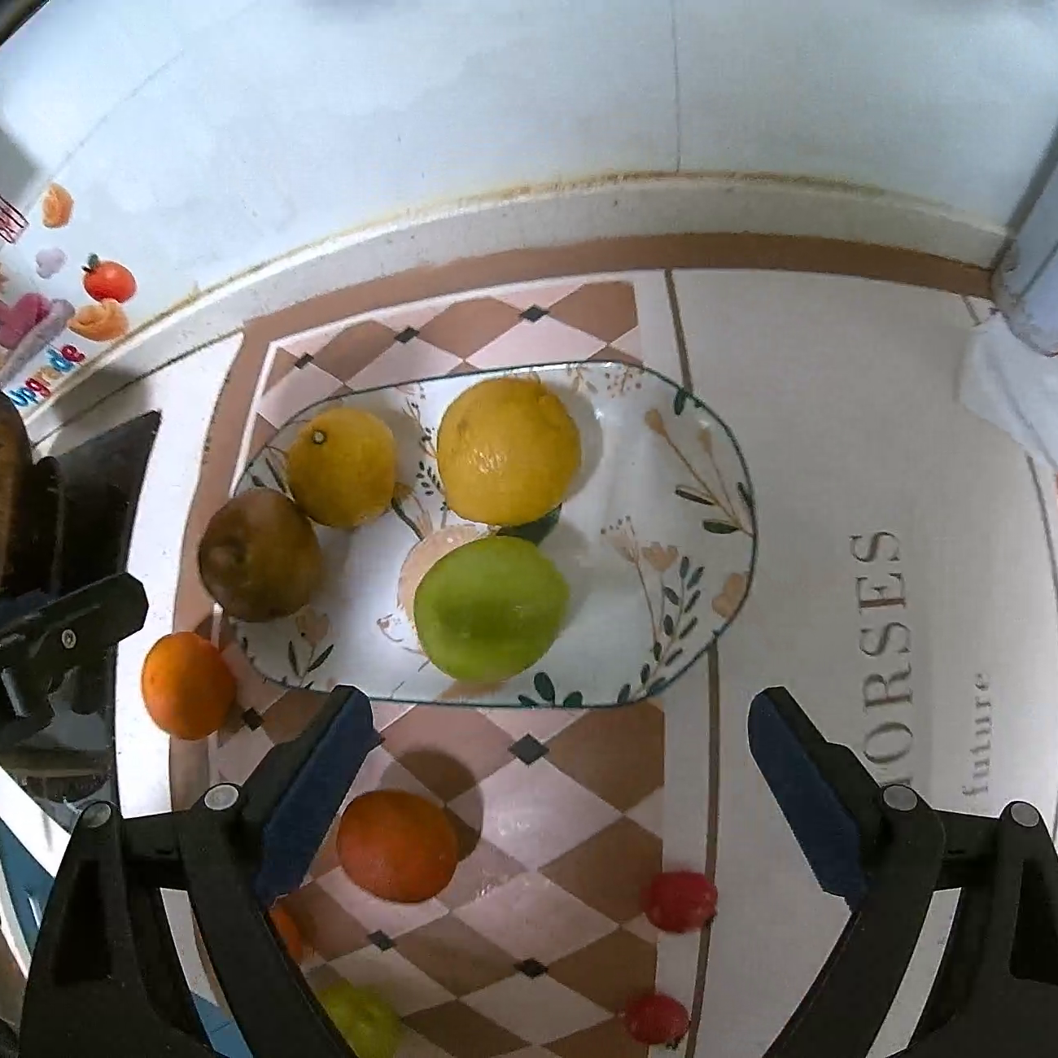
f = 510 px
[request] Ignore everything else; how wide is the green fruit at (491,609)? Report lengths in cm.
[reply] 6.0 cm.
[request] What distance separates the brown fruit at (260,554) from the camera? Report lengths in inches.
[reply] 7.8 in.
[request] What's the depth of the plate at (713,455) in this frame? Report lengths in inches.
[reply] 8.5 in.
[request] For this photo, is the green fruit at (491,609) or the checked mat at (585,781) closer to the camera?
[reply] The green fruit.
